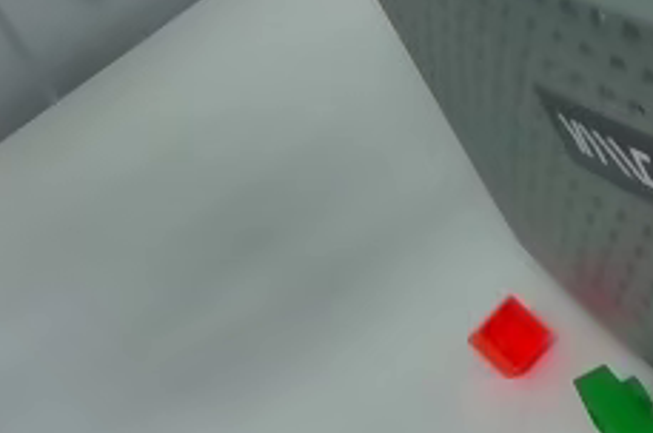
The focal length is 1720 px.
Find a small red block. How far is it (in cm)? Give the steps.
Position in the image: (511, 340)
Opposite edges: (490, 316), (538, 364)
Apparent size = sqrt((538 - 490)^2 + (364 - 316)^2) = 68 px
True size ≈ 1.8 cm
Depth = focal length * true size / apparent size = 1720 * 1.8 / 68 = 45.5 cm
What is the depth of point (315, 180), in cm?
61.1
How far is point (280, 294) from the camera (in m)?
0.567
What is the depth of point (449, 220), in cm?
54.7
